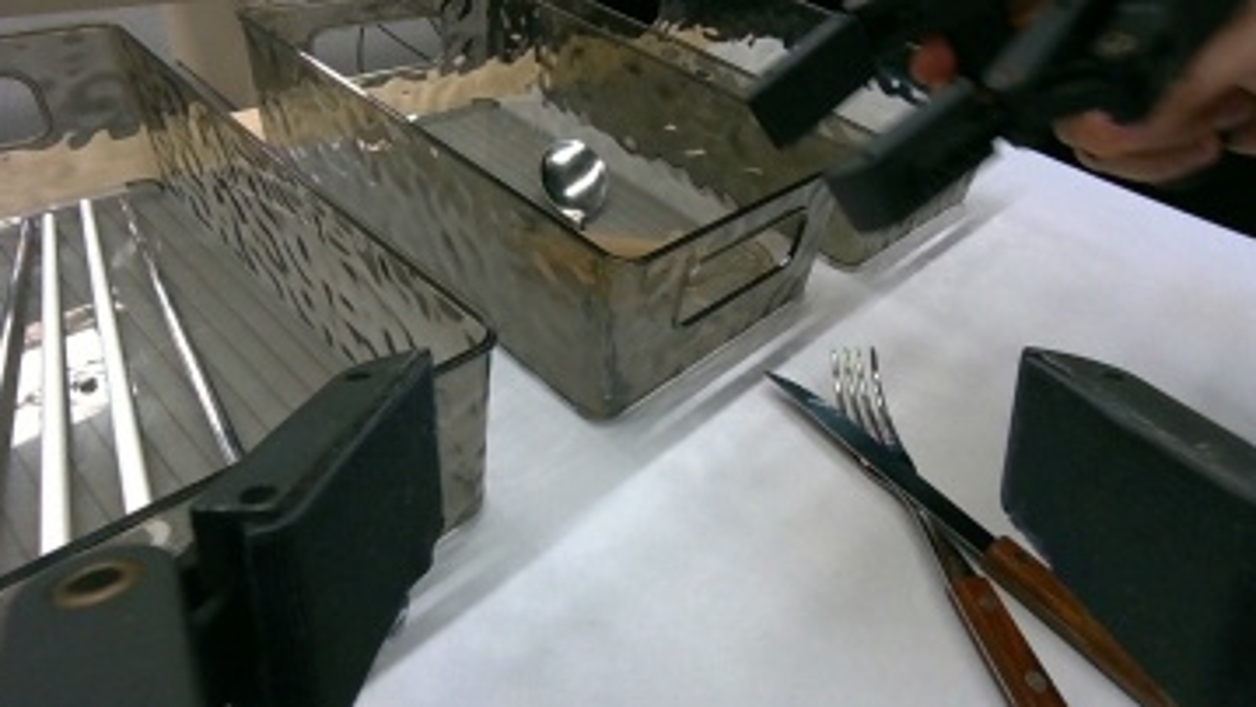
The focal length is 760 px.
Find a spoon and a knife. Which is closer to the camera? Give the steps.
Spoon: pixel (575, 169), depth ≈ 39.3 cm
Knife: pixel (1016, 572), depth ≈ 25.6 cm
Depths: 25.6 < 39.3
Closer: knife
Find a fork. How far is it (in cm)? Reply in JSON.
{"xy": [1037, 684], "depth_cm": 22.4}
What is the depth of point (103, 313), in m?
0.29
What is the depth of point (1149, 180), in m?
0.24
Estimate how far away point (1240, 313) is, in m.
0.44
